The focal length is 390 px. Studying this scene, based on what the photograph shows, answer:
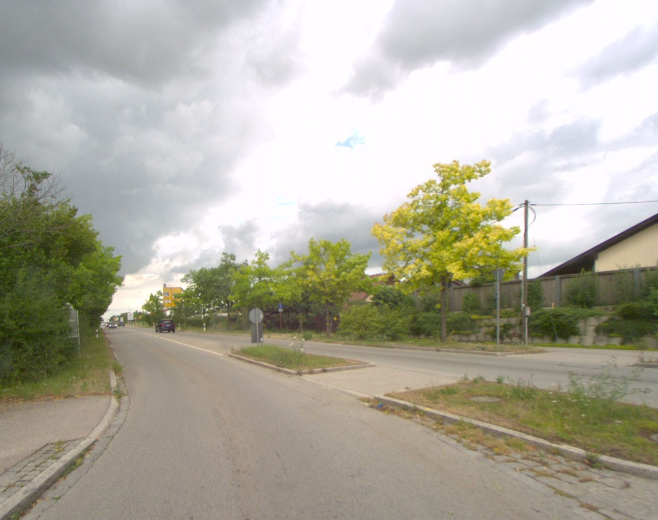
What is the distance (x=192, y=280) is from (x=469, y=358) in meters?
39.5

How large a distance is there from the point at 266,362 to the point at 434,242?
29.3ft

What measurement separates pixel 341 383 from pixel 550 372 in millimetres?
5021

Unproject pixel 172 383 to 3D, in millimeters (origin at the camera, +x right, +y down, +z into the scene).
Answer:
(-4048, 3136, 9226)

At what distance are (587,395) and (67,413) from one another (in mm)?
7843

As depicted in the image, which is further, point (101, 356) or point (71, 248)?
point (101, 356)

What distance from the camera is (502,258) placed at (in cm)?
1498

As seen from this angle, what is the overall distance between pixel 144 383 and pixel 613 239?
117 feet

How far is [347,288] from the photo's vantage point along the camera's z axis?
76.5 feet

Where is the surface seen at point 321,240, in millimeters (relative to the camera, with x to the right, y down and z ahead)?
(-657, -1100, 24494)

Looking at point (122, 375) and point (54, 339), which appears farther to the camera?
point (122, 375)

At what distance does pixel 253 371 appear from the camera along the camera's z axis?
1083 cm

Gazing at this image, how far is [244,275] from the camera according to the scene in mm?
32854

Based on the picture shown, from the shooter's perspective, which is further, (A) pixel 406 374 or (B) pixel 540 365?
(B) pixel 540 365

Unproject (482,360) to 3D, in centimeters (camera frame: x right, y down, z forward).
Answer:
(456, 310, 1246)

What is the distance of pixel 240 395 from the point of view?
7602 millimetres

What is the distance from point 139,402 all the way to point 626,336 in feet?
57.5

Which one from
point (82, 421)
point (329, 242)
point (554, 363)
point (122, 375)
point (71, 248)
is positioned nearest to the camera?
point (82, 421)

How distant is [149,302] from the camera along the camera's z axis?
243ft

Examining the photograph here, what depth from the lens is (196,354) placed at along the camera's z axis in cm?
1601

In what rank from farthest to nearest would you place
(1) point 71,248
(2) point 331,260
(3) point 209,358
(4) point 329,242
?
(4) point 329,242, (2) point 331,260, (3) point 209,358, (1) point 71,248

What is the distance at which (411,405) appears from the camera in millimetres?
6105

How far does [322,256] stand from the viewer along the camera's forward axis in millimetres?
24413
